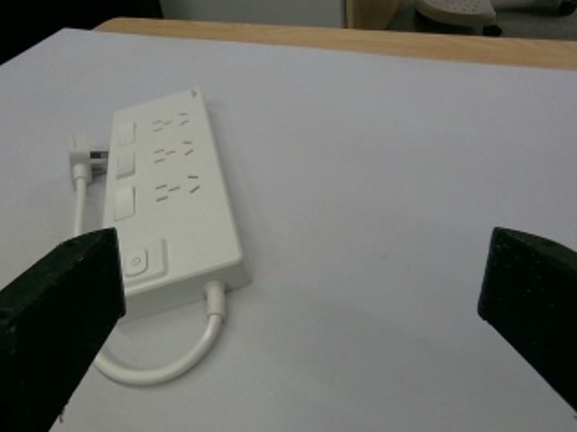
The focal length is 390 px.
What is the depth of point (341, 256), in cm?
23.8
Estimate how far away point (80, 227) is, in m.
0.271
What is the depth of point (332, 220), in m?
0.258
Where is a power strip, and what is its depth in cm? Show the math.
Pixel: (168, 211)
Edges: (102, 219), (226, 187)
Size in the image = √((226 − 102)² + (219 − 187)²) = 128 px
Real size ≈ 8.6 cm
Depth = focal length × real size ÷ size in the image = 390 × 8.6 ÷ 128 = 26.2 cm
